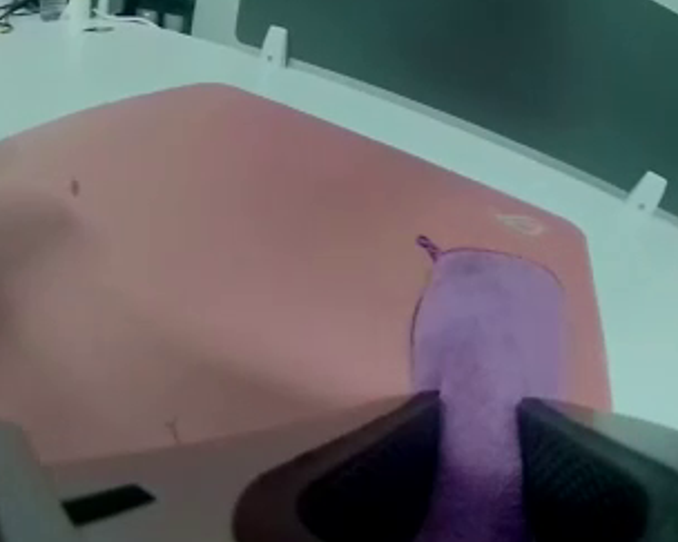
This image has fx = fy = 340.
(1) How much distance separates the camera from pixel x=567, y=39?
Solution: Around 268 millimeters
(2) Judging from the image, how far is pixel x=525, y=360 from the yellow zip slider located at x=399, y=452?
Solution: The camera can't see the yellow zip slider from here.
(3) Can the camera see the cloth right now?
Solution: Yes
(4) How far is pixel x=328, y=259 away from pixel x=364, y=308?
Solution: Around 37 millimeters
